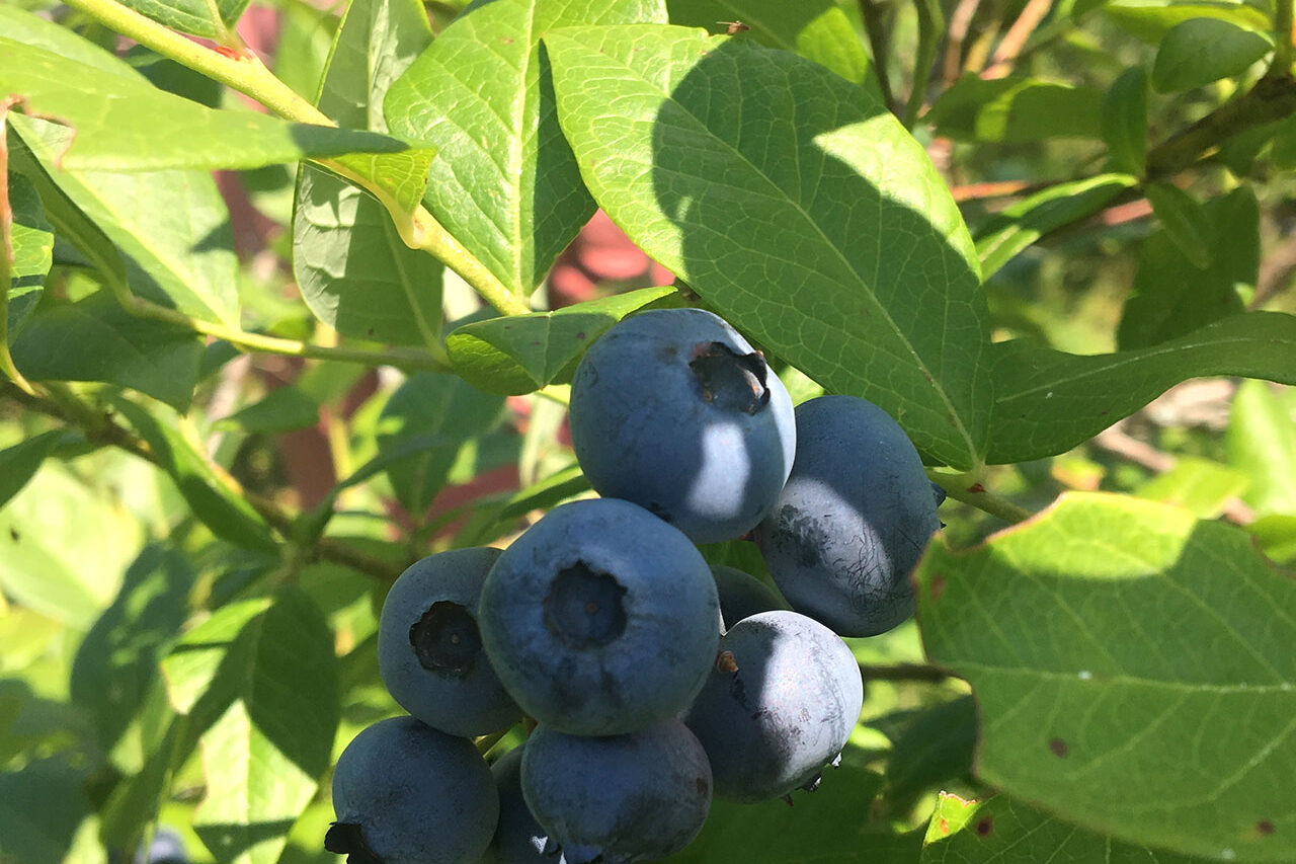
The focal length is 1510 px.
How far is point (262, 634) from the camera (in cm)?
15.6
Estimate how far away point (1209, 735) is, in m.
0.095
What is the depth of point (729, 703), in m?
0.105
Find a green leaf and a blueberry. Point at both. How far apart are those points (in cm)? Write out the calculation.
Green leaf: at (787, 213), depth ≈ 12.4 cm
Blueberry: at (600, 618), depth ≈ 9.4 cm
Offset in the image plane ≈ 3.3 cm
Depth offset = 12.4 - 9.4 = 3.0 cm
Straight-line distance = sqrt(offset in the image plane^2 + depth offset^2) = sqrt(3.3^2 + 3.0^2) = 4.5 cm
